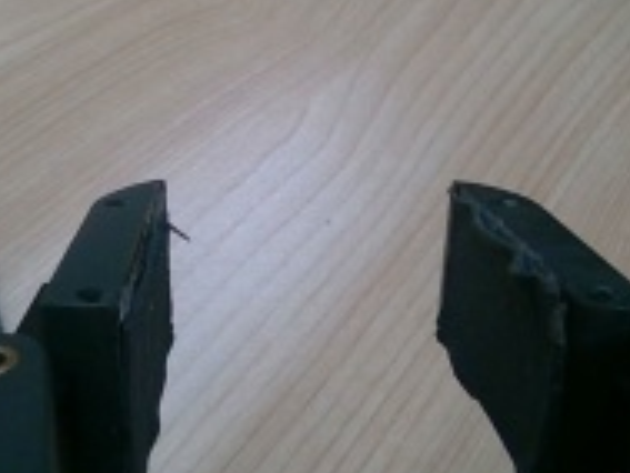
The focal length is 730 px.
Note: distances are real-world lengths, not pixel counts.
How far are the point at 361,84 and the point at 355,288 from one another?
0.075 metres

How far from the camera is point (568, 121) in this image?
25.7 centimetres

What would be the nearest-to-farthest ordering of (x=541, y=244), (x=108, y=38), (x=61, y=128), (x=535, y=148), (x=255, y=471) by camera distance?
(x=541, y=244) → (x=255, y=471) → (x=61, y=128) → (x=108, y=38) → (x=535, y=148)

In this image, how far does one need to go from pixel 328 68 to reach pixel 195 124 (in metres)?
0.052

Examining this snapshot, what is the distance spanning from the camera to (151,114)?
0.216 metres

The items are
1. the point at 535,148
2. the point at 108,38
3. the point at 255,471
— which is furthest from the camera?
the point at 535,148

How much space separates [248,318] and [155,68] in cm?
8.8

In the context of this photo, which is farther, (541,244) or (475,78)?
(475,78)

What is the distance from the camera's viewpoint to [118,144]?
0.682 ft

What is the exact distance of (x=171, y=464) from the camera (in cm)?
16.8

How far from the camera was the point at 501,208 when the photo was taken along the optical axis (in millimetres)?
99

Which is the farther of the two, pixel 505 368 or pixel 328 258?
pixel 328 258

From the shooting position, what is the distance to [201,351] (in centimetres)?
18.4

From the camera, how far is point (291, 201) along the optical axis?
0.698ft

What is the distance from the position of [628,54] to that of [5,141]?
224 millimetres

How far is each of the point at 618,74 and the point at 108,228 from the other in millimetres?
235

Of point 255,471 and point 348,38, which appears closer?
point 255,471

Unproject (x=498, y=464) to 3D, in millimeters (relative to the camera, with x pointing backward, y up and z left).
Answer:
(-189, -58, -46)

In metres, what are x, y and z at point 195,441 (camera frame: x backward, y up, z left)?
(-0.172, -0.049, 0.029)

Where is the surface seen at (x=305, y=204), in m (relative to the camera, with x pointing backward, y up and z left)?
(-0.213, 0.009, 0.004)

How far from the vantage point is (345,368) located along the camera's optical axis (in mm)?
191

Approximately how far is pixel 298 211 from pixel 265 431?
0.065 m

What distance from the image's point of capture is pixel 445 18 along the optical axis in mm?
268
